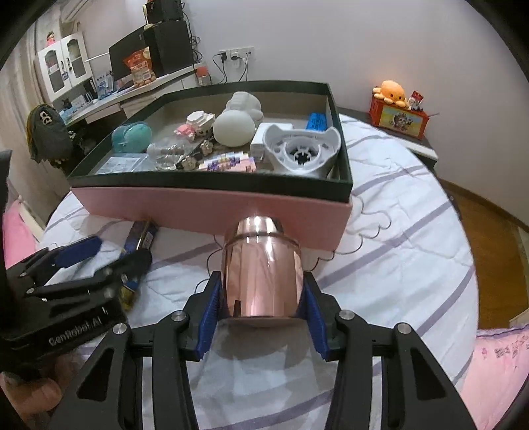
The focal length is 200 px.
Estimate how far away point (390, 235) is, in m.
0.138
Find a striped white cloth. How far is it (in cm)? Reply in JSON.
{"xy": [258, 378], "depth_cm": 9.0}
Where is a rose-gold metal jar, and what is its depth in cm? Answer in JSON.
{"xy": [261, 260], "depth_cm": 9.8}
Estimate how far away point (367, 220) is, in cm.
14.9
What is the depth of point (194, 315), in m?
0.077
